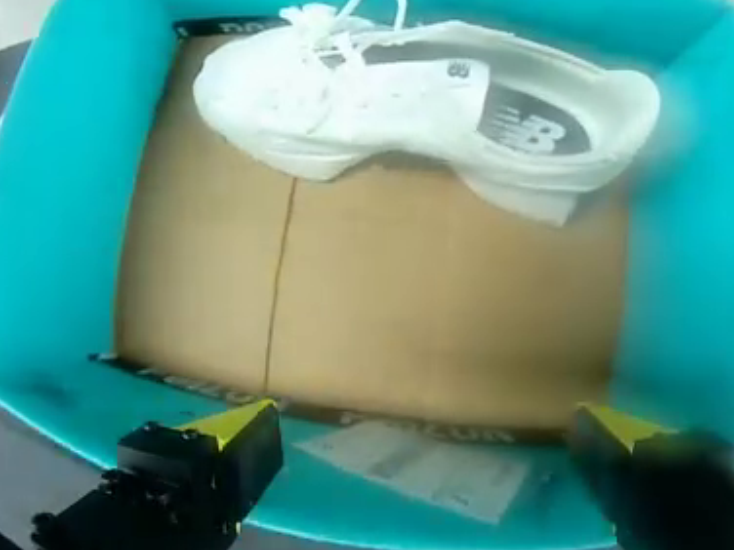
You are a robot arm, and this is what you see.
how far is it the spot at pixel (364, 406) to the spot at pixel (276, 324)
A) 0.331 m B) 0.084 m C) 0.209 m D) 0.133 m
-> B
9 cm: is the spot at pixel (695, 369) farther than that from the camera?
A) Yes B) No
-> A
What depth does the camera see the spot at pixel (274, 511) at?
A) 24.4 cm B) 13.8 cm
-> B
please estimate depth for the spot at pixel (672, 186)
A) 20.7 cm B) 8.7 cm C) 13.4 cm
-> A
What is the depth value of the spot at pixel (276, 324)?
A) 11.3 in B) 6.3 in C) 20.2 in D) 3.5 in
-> A
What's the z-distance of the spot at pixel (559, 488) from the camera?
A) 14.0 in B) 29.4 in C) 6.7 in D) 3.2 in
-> C
